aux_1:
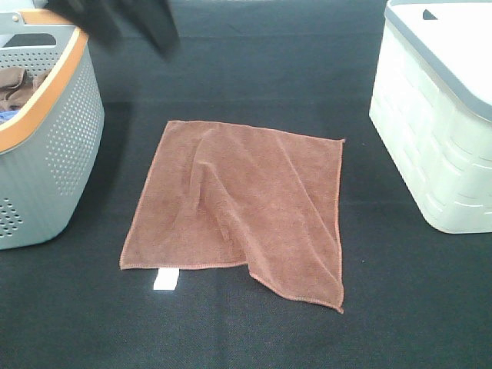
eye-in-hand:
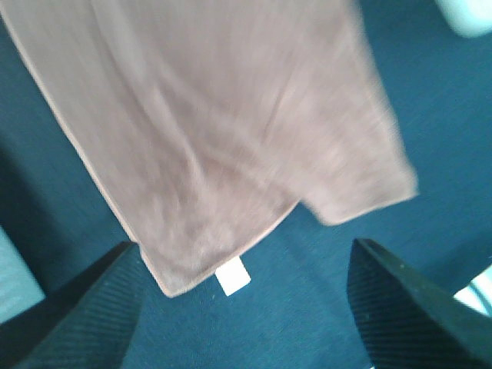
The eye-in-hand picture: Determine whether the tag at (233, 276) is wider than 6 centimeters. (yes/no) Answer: no
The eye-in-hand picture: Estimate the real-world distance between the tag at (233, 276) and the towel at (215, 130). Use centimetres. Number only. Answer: 15.9
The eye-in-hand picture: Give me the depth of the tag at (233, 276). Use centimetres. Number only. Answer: 40.8
